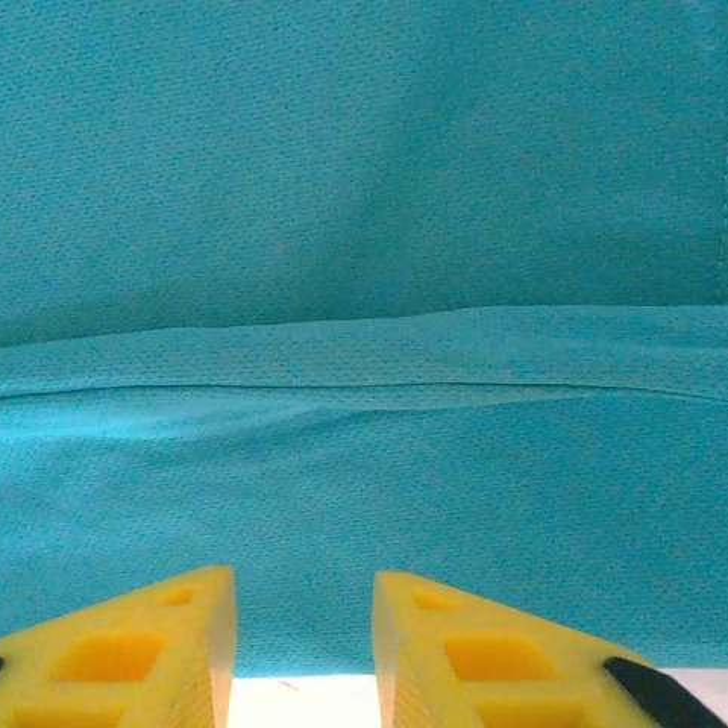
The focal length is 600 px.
Does the extended centerline of the gripper come within 2.9 cm of the teal cloth near column 302, row 457?
Yes
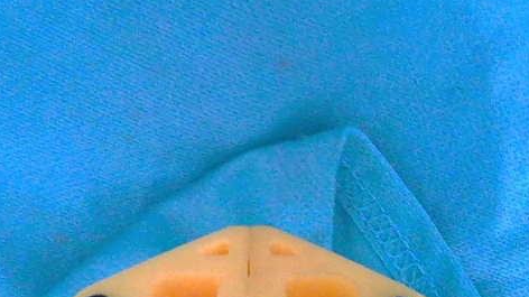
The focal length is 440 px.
Does the extended centerline of the gripper come within 2 cm of the teal t-shirt near column 225, row 16?
No
